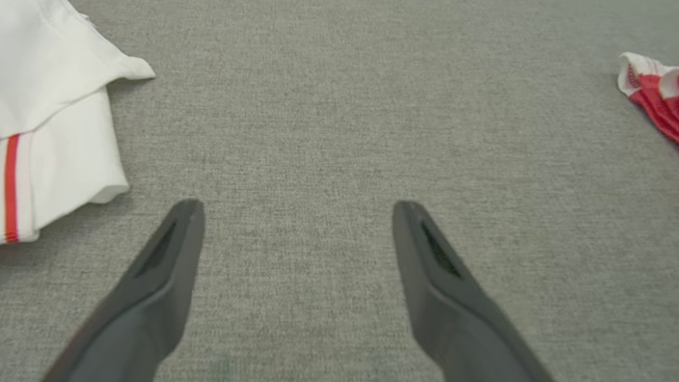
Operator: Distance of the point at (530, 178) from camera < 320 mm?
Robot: yep
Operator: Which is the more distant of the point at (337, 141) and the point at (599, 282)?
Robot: The point at (337, 141) is further.
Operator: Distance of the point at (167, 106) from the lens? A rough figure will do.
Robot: Estimated at 208 mm.
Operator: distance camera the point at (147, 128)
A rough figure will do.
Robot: I'd estimate 196 mm.
